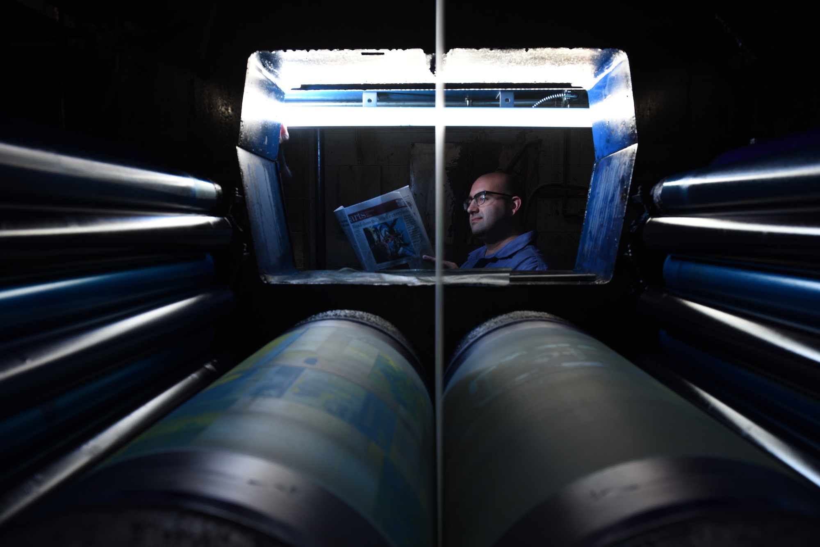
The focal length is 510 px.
Hey, how wide's the newspaper at pixel (387,232) in feet? Return JSON.
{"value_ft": 1.1}
How far off is the newspaper at pixel (387,232) from whoever took this picture in feet? Return JSON.
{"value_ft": 5.9}
